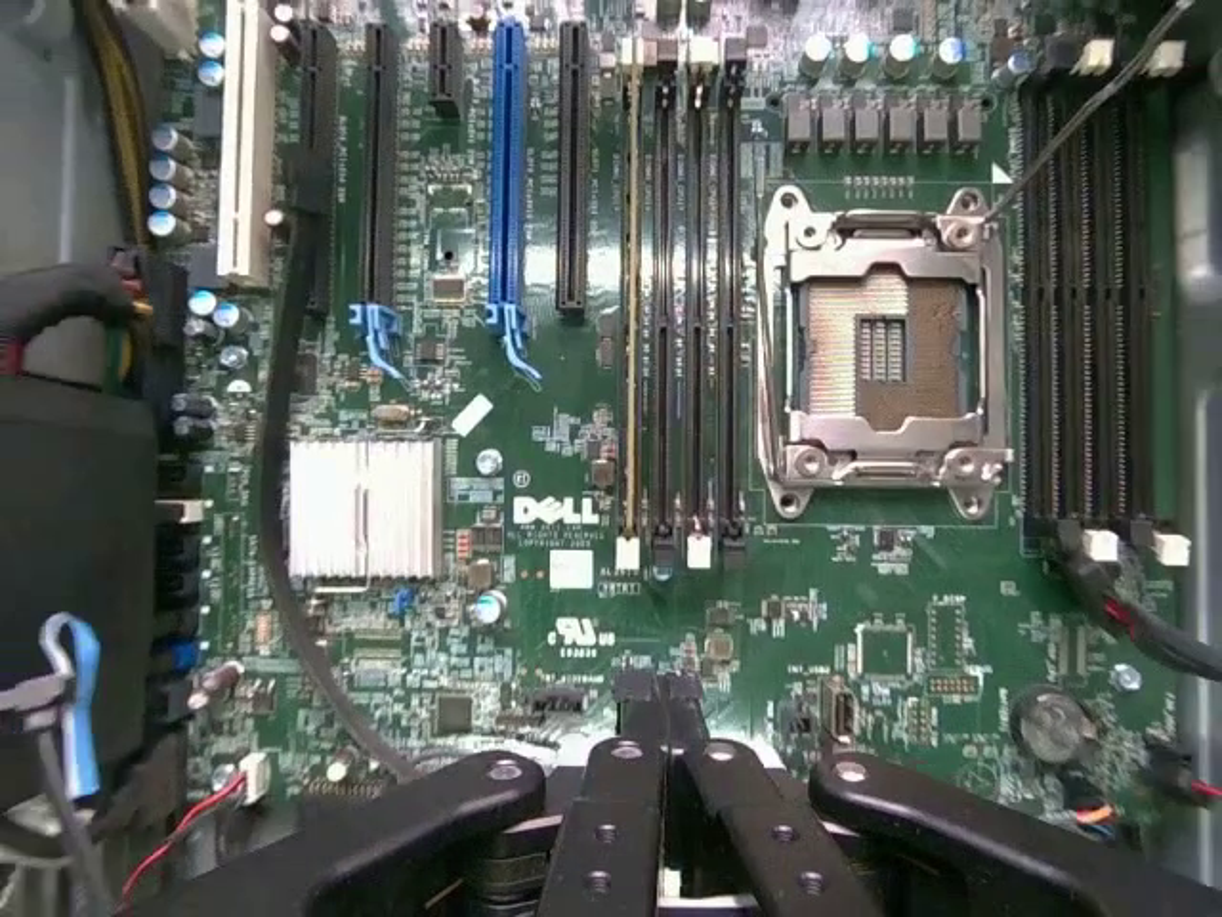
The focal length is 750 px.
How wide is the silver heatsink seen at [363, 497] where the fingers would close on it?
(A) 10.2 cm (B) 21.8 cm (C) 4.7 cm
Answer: (C)
